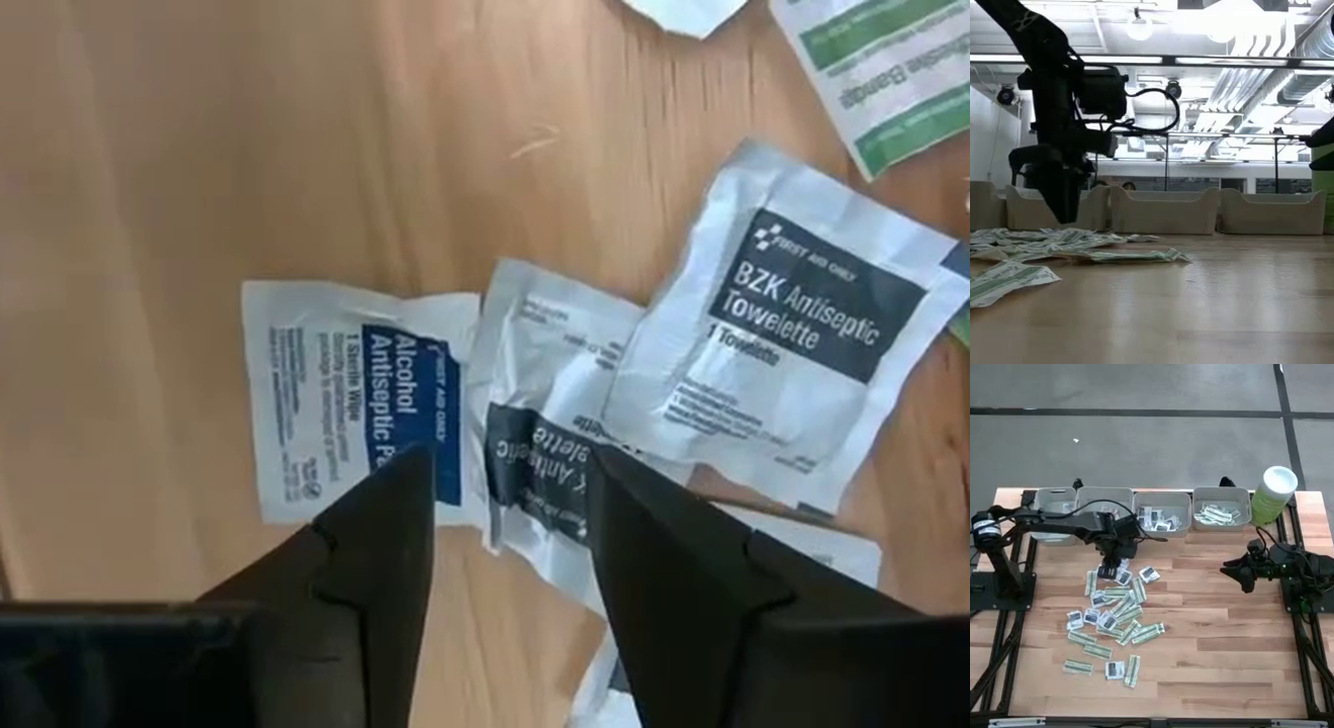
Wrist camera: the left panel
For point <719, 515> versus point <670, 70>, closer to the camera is point <719, 515>.
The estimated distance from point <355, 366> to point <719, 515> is 3 inches.
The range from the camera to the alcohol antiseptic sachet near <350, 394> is 5 inches.
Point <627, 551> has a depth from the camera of 3 inches.
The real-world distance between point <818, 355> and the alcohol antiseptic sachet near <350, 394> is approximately 3 inches.
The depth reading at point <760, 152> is 5 inches.
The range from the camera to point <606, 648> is 5 inches.
